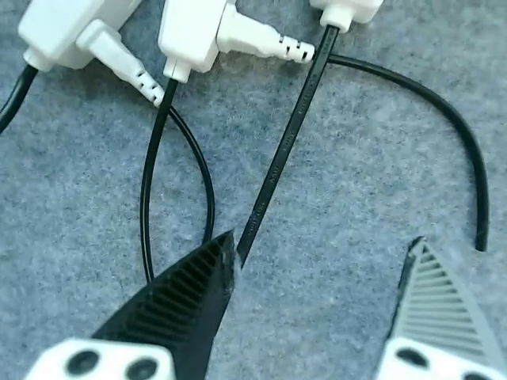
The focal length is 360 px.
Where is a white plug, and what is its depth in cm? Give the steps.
Position in the image: (198, 28)
Opposite edges: (158, 41), (297, 41)
Size in pixels = 297 - 158 = 139 px
Actual size: about 5.4 cm
Depth = focal length * actual size / size in pixels = 360 * 5.4 / 139 = 14.0 cm
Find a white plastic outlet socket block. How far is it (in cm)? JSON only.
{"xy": [51, 24], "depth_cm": 13.4}
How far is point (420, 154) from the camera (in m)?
0.158
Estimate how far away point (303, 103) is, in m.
0.142
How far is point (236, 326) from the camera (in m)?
0.174
